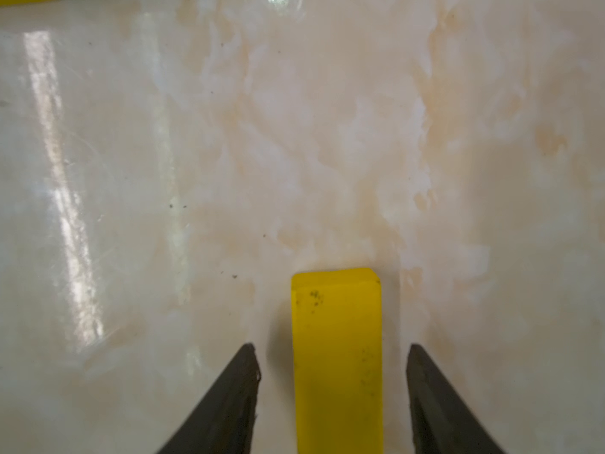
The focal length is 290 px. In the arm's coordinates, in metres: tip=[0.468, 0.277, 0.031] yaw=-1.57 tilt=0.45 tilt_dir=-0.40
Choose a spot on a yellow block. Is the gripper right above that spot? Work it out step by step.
Yellow block: at (340, 416)
Spot straight below the gripper: (338, 368)
Gap right in the picture ≈ 0.000 m
Gap up in the picture ≈ -0.009 m
Picture right, in the arm's axes = (cos(yaw), sin(yaw)) = (cos(-1.57), sin(-1.57)) = (0.001, -1.000)
Picture up, in the arm's axes = (-sin(yaw), cos(yaw)) = (1.000, 0.001)
Move = gap right × picture right + gap up × picture up = 0.000 × (0.001, -1.000) + (-0.009) × (1.000, 0.001) = (-0.009, 0.000) m
Goal = tip + move = (0.468, 0.277) + (-0.009, 0.000) = (0.459, 0.277) m
Length of the move = √((-0.009)² + 0.000²) = 0.009 m
Lined up (within 0.02 m)? 0.009 < 0.02, so yes
